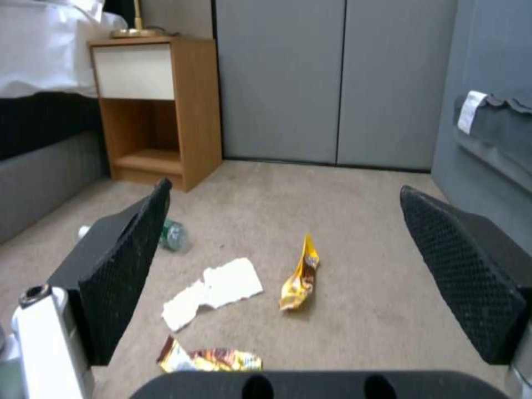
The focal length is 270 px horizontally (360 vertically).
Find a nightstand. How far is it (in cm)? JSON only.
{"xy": [155, 82], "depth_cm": 98.4}
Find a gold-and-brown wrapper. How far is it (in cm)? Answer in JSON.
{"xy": [303, 283], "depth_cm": 61.2}
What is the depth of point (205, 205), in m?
0.990
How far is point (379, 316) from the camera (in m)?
0.560
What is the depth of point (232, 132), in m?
1.354
